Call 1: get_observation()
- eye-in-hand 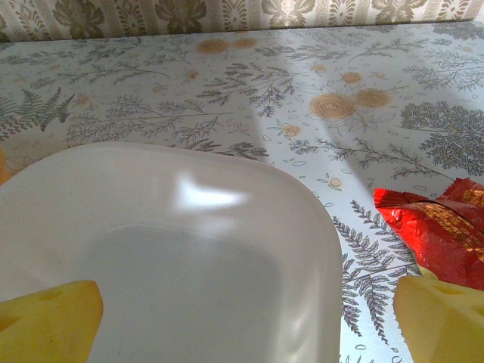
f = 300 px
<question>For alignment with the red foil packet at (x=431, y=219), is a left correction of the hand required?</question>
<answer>nope</answer>
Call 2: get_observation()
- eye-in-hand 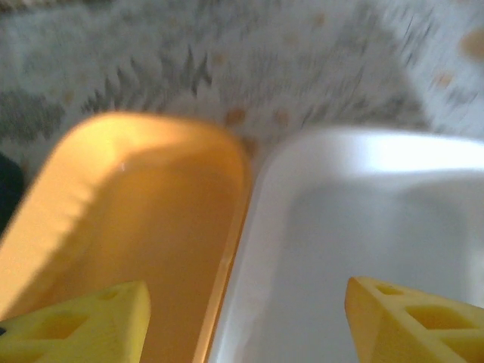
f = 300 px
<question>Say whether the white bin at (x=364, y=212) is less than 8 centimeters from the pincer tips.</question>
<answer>nope</answer>
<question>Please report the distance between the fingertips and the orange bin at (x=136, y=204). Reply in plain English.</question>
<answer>Straight-line range from the fingertips to the orange bin at (x=136, y=204): 19.9 centimeters.</answer>
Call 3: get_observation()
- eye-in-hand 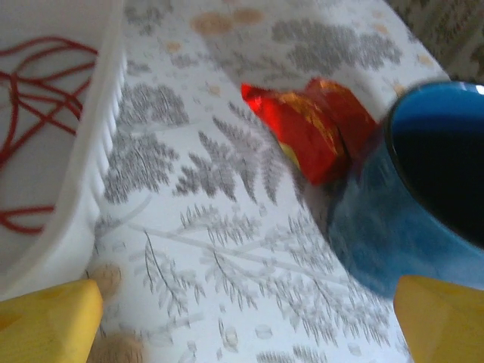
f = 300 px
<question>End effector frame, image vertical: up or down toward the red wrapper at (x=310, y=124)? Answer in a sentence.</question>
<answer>For the fingers to point right at the red wrapper at (x=310, y=124), the wrist-cam view says move up.</answer>
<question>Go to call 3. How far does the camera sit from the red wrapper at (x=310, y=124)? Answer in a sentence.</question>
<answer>In camera coordinates, the red wrapper at (x=310, y=124) has a depth of 18.7 centimeters.</answer>
